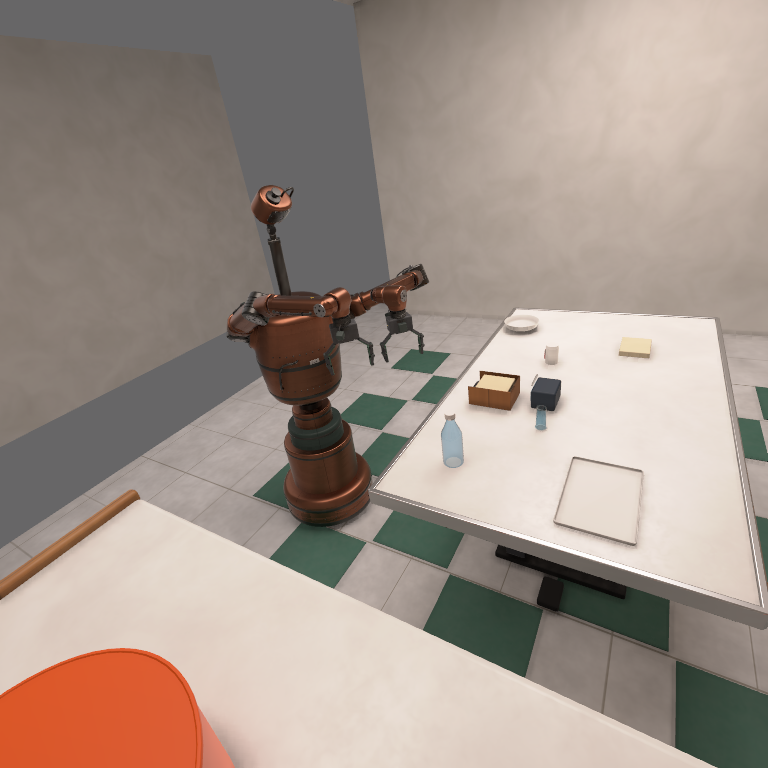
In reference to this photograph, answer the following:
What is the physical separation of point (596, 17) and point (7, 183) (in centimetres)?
481.9

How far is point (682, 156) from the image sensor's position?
333.2 centimetres

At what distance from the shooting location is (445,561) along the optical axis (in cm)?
211.6

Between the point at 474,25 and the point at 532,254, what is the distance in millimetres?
1957

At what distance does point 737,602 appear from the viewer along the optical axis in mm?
930

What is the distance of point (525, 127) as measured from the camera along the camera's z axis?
3755 millimetres

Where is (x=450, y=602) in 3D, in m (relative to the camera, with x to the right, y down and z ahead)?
(0.296, 0.974, 1.926)

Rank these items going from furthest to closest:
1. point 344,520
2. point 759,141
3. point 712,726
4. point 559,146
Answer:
point 559,146 → point 759,141 → point 344,520 → point 712,726

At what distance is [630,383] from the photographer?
5.698 feet

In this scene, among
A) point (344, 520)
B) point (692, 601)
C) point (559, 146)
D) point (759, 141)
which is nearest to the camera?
point (692, 601)

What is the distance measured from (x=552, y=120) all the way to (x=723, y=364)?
2846mm

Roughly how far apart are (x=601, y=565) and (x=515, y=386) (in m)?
0.78

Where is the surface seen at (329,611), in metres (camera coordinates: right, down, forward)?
(-0.124, 0.518, 0.983)

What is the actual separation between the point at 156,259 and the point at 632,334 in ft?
15.33

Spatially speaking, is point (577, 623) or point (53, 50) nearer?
point (577, 623)

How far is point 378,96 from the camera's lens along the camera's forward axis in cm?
424.5

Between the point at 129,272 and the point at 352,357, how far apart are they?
2.50 m

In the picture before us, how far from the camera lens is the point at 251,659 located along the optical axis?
0.91 metres

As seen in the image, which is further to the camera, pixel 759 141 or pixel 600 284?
pixel 600 284

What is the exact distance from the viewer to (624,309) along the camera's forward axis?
159.63 inches

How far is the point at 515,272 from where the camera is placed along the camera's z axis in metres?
4.40

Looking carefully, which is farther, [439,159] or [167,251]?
[167,251]

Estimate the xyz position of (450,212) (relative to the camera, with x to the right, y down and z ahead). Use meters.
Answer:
(0.683, -1.761, 4.437)
